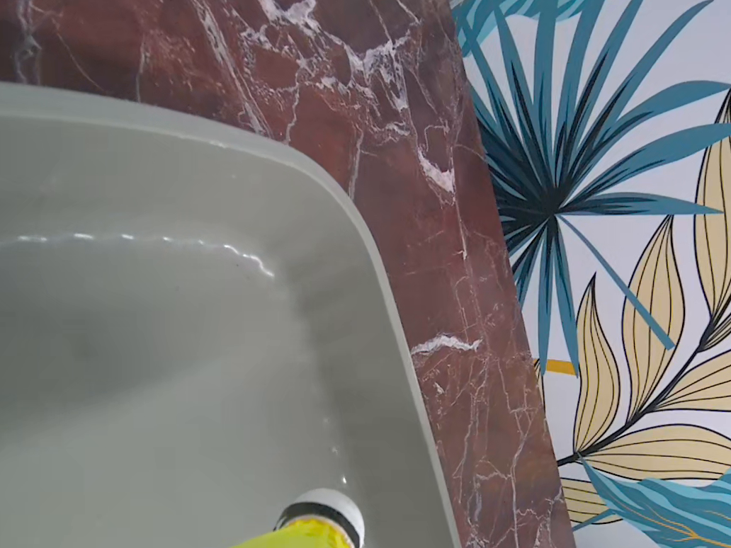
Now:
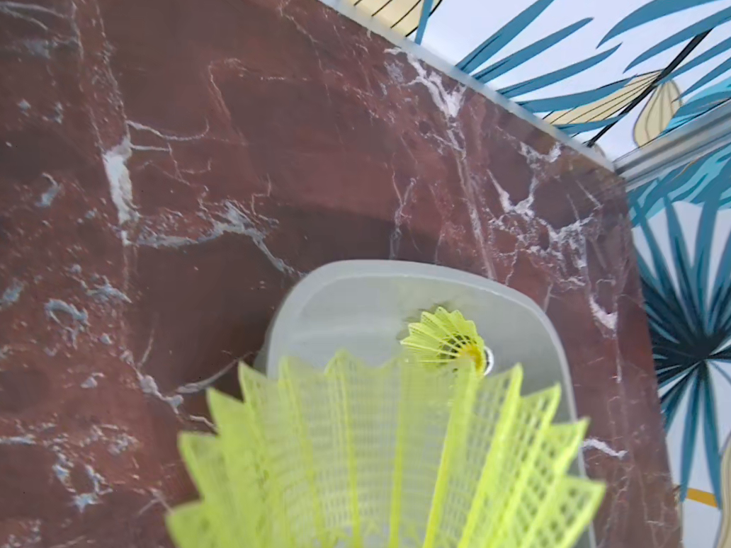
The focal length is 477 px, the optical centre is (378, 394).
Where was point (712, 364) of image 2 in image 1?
[561, 219]
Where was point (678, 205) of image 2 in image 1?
[511, 20]
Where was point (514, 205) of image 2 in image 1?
[284, 10]
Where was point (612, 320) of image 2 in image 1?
[449, 179]
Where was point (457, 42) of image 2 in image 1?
out of view
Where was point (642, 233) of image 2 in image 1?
[475, 63]
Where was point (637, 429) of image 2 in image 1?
[490, 310]
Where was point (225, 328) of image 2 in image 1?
out of view
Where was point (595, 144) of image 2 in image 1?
out of view
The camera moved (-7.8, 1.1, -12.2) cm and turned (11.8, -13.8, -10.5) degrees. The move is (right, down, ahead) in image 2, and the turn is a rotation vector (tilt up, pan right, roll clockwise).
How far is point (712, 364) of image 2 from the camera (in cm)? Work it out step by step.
Same point in image 1: (561, 219)
Lens distortion: small, but non-square pixels can throw off triangulation
Depth by eye ≈ 64.2 cm
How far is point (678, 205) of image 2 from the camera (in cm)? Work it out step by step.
Same point in image 1: (511, 20)
Lens distortion: small, but non-square pixels can throw off triangulation
Depth by eye ≈ 67.0 cm
